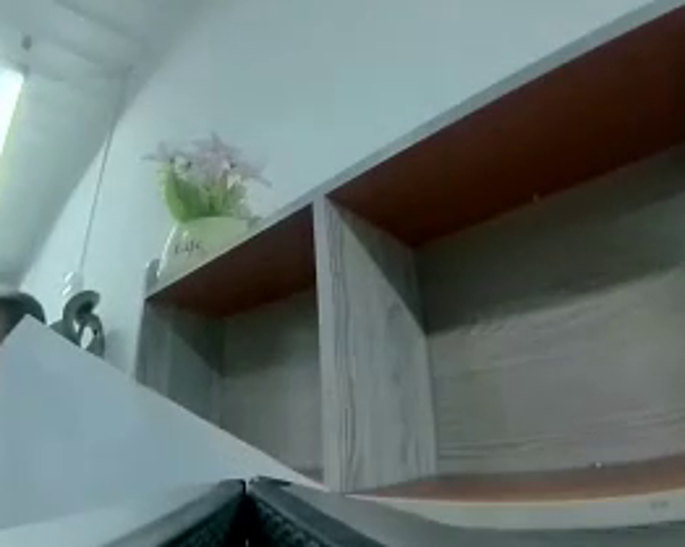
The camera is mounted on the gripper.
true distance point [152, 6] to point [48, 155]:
1234 millimetres
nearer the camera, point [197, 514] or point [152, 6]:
point [197, 514]
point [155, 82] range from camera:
1254 millimetres
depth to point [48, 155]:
2006 millimetres
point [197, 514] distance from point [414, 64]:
499 millimetres
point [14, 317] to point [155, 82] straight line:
977 millimetres
